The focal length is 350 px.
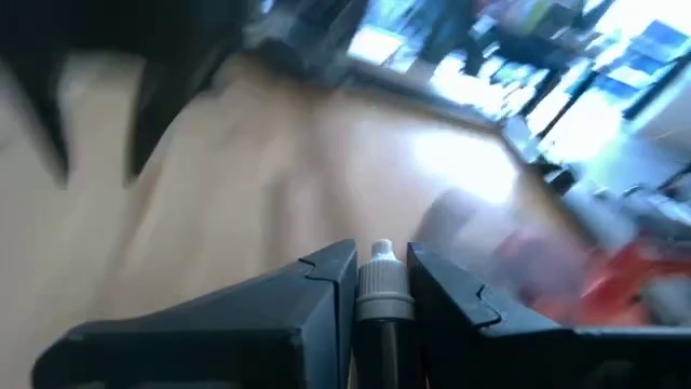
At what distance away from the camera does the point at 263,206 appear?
0.964 feet

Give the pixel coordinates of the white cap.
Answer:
(380, 283)

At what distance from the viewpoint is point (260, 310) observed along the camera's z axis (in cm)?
5.6

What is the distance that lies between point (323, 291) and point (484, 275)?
299 millimetres

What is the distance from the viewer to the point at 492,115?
24.01 inches

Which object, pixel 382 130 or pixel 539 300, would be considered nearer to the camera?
pixel 539 300

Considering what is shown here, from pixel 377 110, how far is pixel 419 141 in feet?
0.244

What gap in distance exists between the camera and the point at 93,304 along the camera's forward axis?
196 millimetres

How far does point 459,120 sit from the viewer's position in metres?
0.578

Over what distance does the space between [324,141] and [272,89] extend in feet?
0.342

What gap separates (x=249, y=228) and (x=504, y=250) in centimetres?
24.7

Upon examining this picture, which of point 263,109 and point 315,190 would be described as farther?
point 263,109

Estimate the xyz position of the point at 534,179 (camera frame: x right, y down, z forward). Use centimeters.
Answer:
(27.6, -2.5, 52.5)

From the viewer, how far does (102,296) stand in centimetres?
20.1

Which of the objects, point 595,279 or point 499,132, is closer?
point 595,279

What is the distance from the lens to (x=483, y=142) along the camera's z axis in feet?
1.816

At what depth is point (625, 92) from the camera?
2655mm

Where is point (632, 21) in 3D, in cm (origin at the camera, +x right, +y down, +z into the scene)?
(187.0, -116.5, 231.5)
